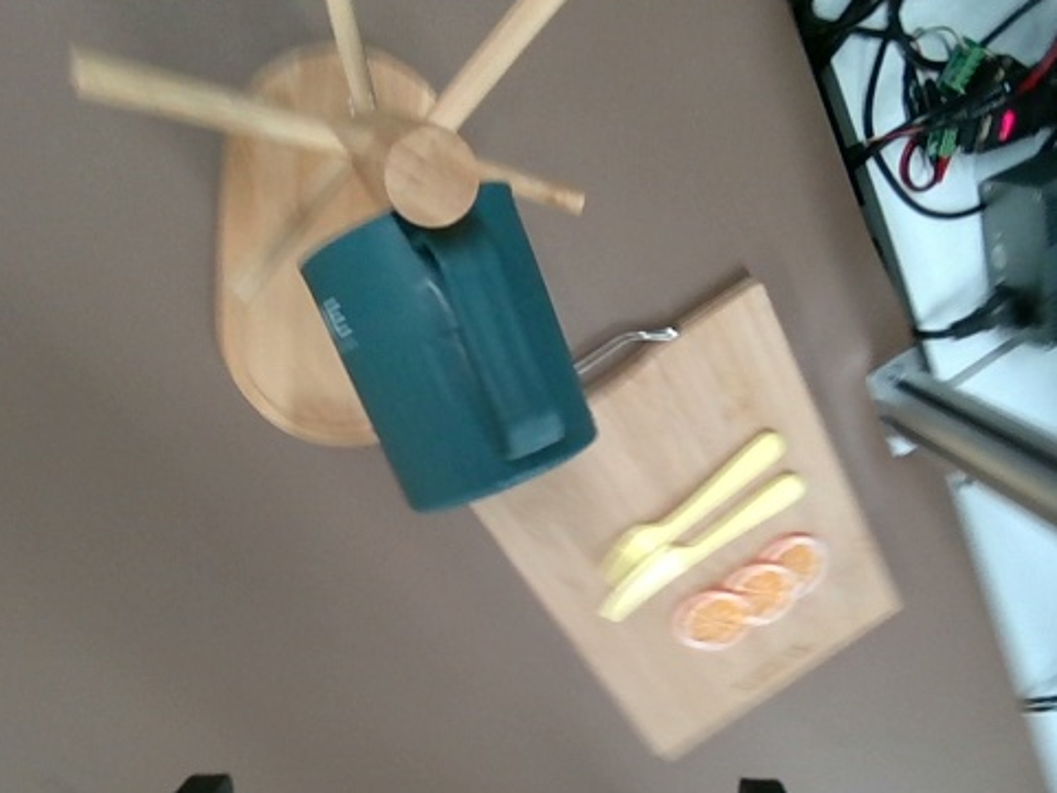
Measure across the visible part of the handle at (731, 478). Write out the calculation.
True span ≈ 10.5 cm
Opposite edges: (669, 535), (779, 435)
Span in the image = √((779 - 669)² + (535 - 435)²) = 149 px
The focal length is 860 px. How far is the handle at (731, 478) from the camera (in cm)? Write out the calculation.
Distance = focal length · true span / span in the image = 860 · 10.5 / 149 = 60.6 cm
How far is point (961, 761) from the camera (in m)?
0.86
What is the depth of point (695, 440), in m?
0.59
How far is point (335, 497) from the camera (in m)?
0.56
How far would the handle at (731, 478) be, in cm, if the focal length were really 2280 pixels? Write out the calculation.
Distance = focal length · true span / span in the image = 2280 · 10.5 / 149 = 160.7 cm
